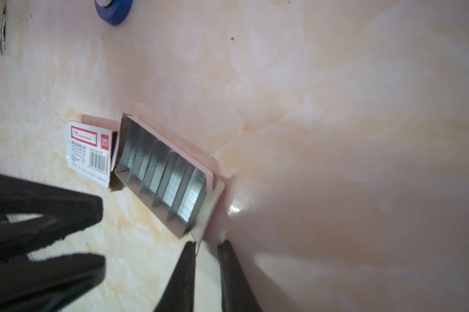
If the camera pans steadily, which direction, left or right, keeps the white red-label box @ column 88, row 150 in view the longest?
Left
If the white red-label box @ column 88, row 150 were slid sideways to the nearer side edge of the photo, which edge would it reach, right or left?
Left
